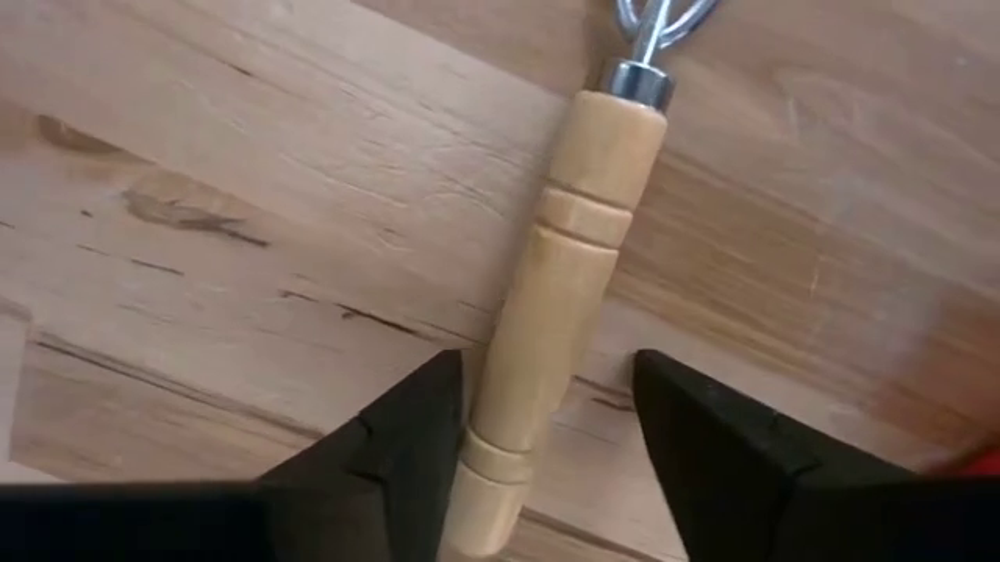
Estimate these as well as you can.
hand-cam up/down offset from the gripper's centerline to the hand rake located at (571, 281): up 0.9 inches
